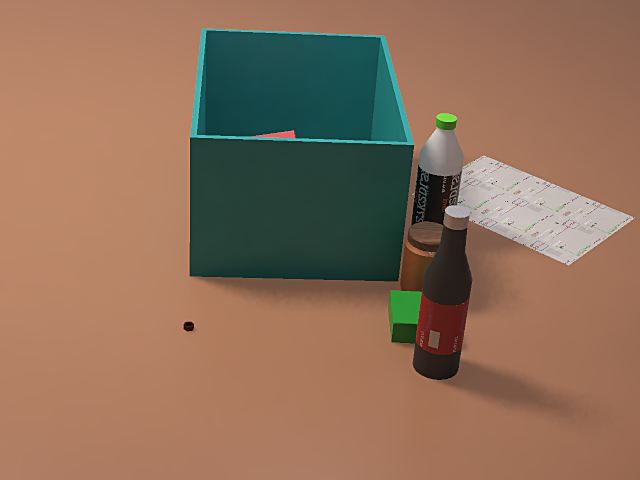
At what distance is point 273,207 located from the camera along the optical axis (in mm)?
1585

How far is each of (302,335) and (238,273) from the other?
6.39 inches

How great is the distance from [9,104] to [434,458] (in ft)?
3.727

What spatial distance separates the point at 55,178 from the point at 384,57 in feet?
1.852

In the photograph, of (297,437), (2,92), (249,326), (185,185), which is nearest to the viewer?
(297,437)

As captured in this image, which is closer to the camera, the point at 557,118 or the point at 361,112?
the point at 361,112

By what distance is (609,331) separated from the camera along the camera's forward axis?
1584 mm

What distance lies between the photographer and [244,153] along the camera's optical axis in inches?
60.61

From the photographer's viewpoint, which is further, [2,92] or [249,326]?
[2,92]

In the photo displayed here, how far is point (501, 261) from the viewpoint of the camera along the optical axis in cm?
172.4

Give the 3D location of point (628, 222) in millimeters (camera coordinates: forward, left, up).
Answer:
(1851, -497, 28)

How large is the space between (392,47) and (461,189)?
2.053 feet

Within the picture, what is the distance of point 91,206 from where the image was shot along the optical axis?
1.788 meters

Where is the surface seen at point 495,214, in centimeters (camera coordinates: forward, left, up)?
(184.6, -28.2, 4.1)

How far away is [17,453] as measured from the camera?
4.274ft

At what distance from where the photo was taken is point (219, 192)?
156.8 centimetres

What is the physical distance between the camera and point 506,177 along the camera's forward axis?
195.9cm

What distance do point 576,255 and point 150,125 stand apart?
787mm

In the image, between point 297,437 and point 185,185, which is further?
point 185,185

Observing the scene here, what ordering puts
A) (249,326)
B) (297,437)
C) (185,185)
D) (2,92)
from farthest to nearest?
(2,92)
(185,185)
(249,326)
(297,437)

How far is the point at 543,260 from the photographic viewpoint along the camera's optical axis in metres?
1.735

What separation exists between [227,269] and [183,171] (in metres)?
0.327

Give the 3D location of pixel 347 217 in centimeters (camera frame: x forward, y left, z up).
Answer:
(159.9, -3.8, 3.1)
